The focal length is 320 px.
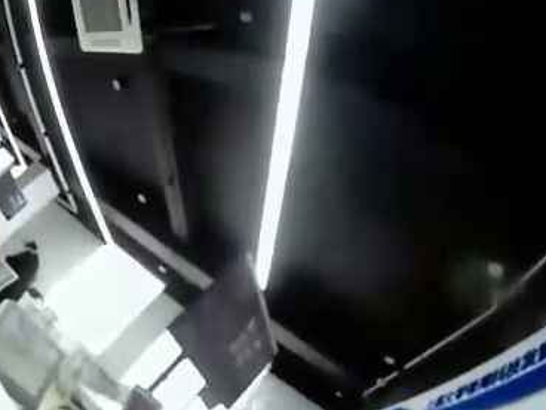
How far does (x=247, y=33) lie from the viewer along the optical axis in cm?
187.2

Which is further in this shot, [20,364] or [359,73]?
[359,73]

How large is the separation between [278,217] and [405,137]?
105.5 cm

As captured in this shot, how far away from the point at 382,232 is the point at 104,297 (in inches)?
179.74

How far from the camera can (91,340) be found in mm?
4072

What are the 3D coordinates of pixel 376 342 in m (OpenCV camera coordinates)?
(1.140, 1.403, 3.002)

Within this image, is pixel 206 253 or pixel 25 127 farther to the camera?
pixel 25 127

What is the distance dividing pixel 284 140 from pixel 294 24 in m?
0.708

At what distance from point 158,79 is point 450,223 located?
248.7 cm

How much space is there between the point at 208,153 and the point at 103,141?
1.733 meters

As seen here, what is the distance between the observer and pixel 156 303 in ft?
15.930

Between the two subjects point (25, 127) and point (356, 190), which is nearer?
point (356, 190)

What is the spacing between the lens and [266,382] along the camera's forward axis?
425.5 cm

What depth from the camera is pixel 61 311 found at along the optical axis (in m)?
4.202

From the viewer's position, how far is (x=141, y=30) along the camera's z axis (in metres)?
1.821

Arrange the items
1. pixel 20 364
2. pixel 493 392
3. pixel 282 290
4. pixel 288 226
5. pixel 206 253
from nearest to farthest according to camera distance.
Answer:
pixel 20 364, pixel 493 392, pixel 288 226, pixel 282 290, pixel 206 253

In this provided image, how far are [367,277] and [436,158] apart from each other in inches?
50.60

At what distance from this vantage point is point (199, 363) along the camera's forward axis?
2.853 ft

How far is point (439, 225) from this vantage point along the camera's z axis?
196.2 centimetres

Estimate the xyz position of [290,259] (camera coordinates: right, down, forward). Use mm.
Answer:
(168, 524, 3027)

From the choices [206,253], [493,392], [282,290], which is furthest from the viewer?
[206,253]

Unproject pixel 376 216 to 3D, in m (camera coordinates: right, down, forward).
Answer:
(0.758, 0.058, 2.235)

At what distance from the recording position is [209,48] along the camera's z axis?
2.068 meters
